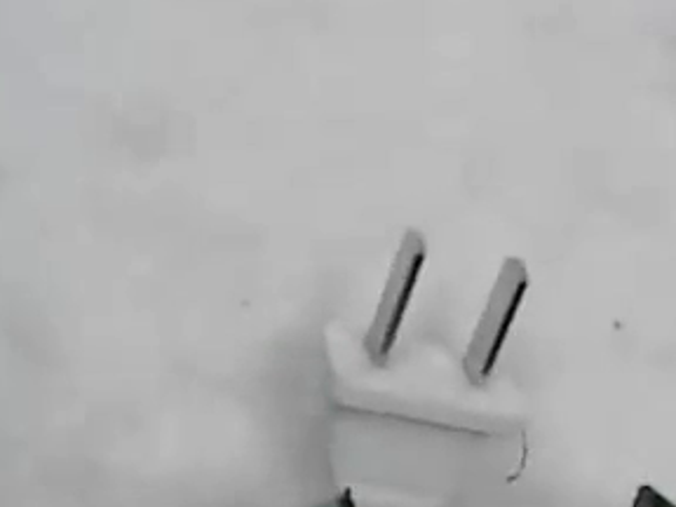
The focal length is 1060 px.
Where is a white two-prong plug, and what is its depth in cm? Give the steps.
Location: (430, 423)
Endpoints: (333, 413), (525, 416)
Size in pixels = sqrt((525 - 333)**2 + (416 - 413)**2) = 192 px
Real size ~ 2.7 cm
Distance from the camera = focal length * real size / size in pixels = 1060 * 2.7 / 192 = 14.9 cm
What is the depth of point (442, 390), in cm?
14.3
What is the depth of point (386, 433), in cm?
13.9
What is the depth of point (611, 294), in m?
0.149
